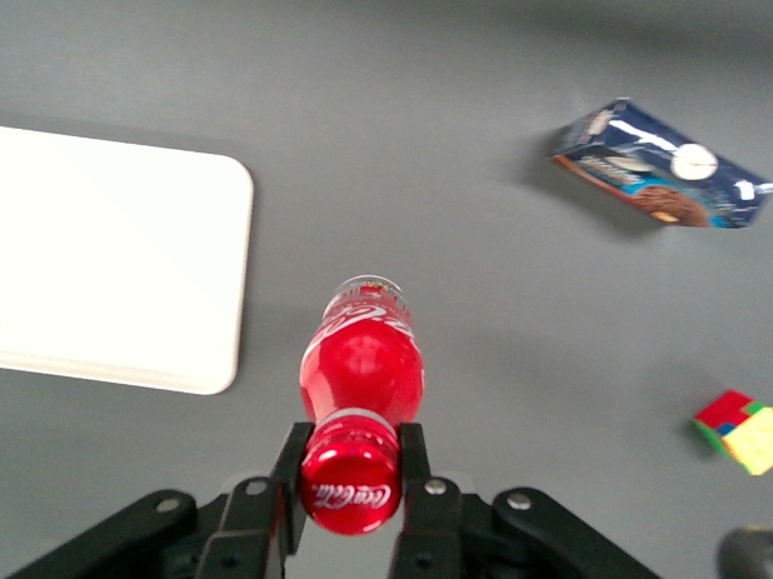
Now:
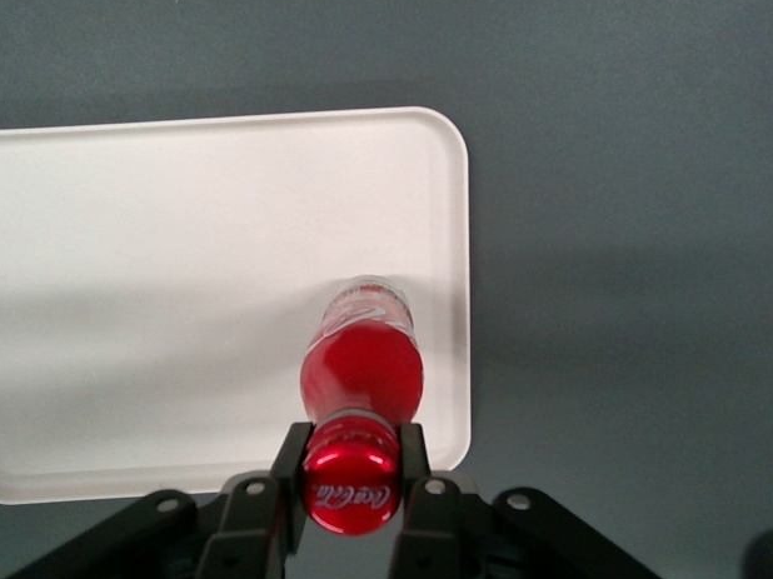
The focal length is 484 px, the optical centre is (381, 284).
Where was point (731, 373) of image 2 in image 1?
hidden
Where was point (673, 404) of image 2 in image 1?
hidden
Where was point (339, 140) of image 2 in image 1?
[177, 170]
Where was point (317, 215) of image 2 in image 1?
[157, 211]
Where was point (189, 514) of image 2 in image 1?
on the gripper
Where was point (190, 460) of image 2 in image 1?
[50, 354]
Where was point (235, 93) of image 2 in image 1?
[123, 132]
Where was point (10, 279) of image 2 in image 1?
out of view
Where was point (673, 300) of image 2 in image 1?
hidden
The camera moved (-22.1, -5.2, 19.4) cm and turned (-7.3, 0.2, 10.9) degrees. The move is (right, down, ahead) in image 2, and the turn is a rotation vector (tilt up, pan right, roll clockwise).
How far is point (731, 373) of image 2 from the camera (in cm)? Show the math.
In image 1: hidden, so can't triangulate
Depth: about 36.3 cm
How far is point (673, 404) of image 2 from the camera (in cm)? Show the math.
In image 1: hidden, so can't triangulate
Depth: about 36.8 cm
